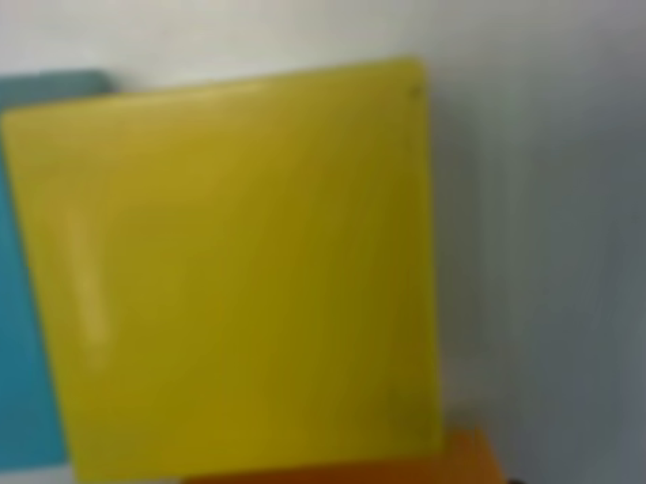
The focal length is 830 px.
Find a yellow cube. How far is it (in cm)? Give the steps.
Pixel: (226, 238)
Edge pixels: (210, 86), (258, 469)
Size in pixels = sqrt((258 - 210)^2 + (469 - 86)^2) = 386 px
Real size ≈ 4.2 cm
Distance from the camera = focal length * real size / size in pixels = 830 * 4.2 / 386 = 9.0 cm
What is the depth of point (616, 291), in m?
0.129
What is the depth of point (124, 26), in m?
0.119
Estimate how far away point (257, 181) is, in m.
0.084
